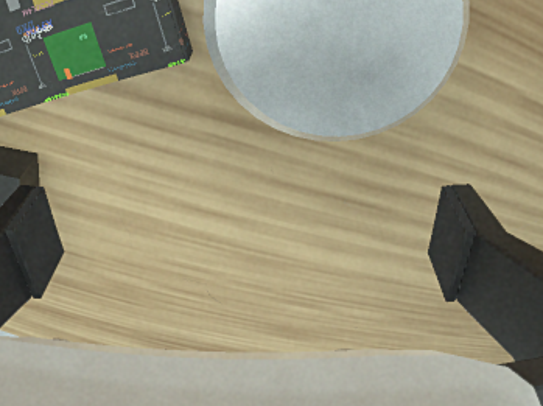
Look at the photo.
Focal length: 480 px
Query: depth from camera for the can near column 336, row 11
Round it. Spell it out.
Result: thirteen centimetres
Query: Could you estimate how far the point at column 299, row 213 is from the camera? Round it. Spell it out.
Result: twenty-two centimetres
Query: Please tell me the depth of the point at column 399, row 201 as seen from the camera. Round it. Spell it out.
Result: twenty-one centimetres
